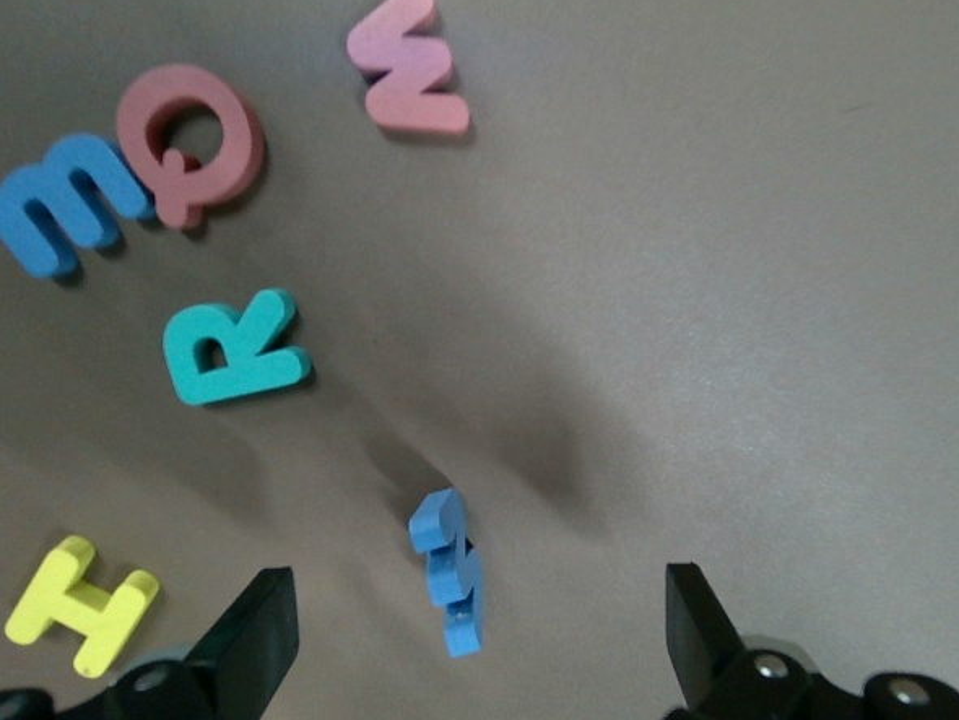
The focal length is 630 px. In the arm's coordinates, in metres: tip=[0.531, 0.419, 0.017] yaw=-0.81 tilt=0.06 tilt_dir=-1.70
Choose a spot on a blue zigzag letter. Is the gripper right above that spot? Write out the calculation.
Blue zigzag letter: pixel (447, 581)
Going straight down, the gripper lands at: (482, 556)
Error right in the picture ≈ -0.008 m
Error up in the picture ≈ 0.003 m
Picture right, in the arm's axes = (cos(yaw), sin(yaw)) = (cos(-0.81), sin(-0.81)) = (0.689, -0.724)
Picture up, in the arm's axes = (-sin(yaw), cos(yaw)) = (0.724, 0.689)
Move = error right × picture right + error up × picture up = -0.008 × (0.689, -0.724) + 0.003 × (0.724, 0.689) = (-0.003, 0.008) m
New position = tip + move = (0.531, 0.419) + (-0.003, 0.008) = (0.528, 0.427) m
Length of the move = √((-0.003)² + 0.008²) = 0.009 m
Lined up (within 0.02 m)? 0.009 < 0.02, so yes
